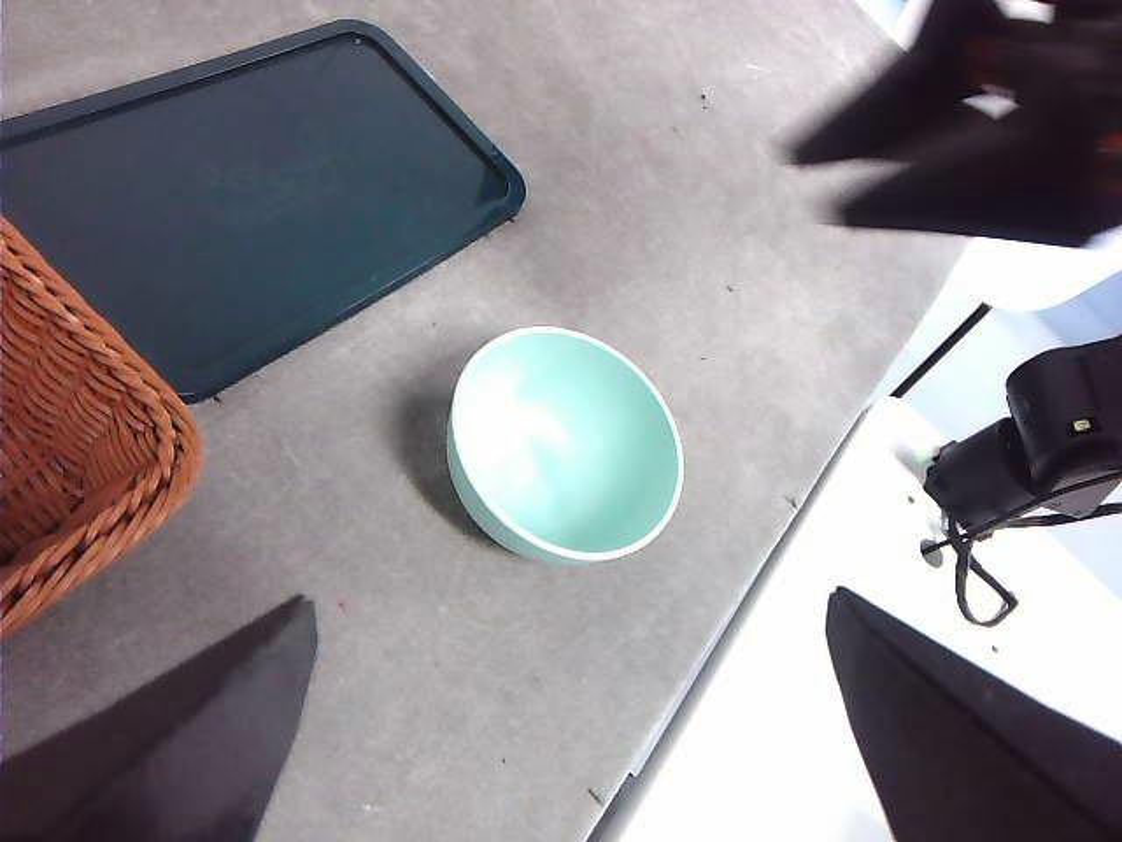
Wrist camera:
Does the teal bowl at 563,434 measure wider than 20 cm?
No
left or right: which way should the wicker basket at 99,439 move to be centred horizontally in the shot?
right
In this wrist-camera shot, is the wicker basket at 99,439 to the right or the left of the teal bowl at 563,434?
left
